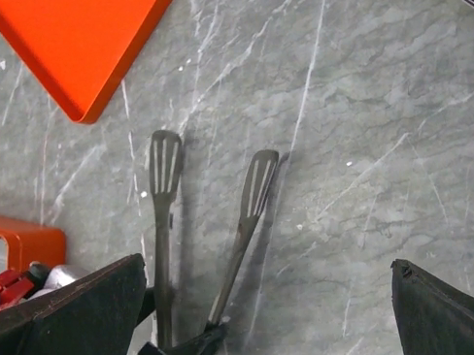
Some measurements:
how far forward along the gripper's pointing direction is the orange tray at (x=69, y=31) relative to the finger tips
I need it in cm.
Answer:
34.3cm.
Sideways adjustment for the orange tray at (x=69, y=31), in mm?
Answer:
Left by 216mm.
